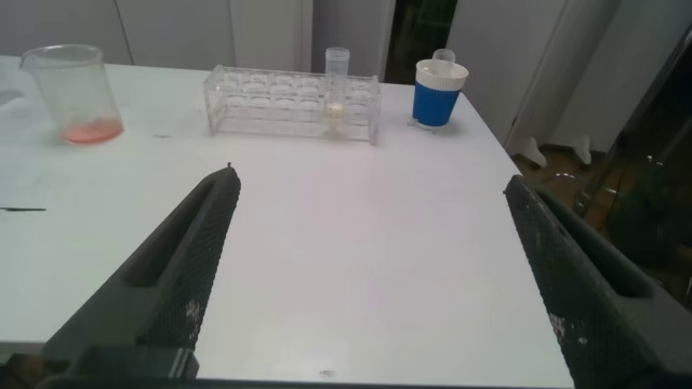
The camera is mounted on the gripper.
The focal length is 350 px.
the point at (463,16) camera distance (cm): 142.0
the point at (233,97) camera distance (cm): 48.1
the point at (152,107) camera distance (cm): 54.3
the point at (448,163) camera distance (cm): 48.4
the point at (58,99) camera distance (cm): 41.1
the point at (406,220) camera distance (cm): 38.9
